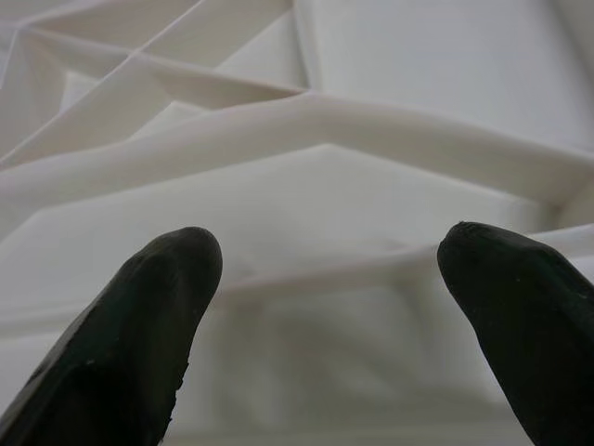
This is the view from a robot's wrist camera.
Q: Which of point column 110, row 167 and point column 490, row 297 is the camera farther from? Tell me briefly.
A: Point column 110, row 167, I'd say.
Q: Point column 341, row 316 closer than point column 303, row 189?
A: Yes.
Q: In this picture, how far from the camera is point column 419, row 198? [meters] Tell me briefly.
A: Estimated at 0.130 m.
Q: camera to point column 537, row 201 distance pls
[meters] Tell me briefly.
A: 0.122 m or so.
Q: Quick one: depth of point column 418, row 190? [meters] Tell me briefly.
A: 0.132 m or so.
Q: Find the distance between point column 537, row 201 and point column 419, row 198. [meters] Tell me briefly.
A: Looks like 0.037 m.
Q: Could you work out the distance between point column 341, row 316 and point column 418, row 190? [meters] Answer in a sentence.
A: I get 0.052 m.
